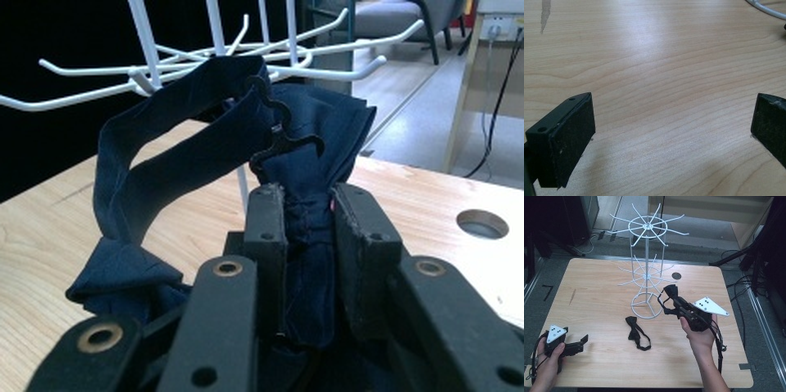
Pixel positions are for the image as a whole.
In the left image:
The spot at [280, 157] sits 13 centimetres from the camera.
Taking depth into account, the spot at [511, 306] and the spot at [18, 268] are 47 centimetres apart.
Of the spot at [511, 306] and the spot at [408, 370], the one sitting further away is the spot at [511, 306].
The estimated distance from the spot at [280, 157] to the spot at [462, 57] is 337 centimetres.
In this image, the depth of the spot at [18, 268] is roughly 38 centimetres.
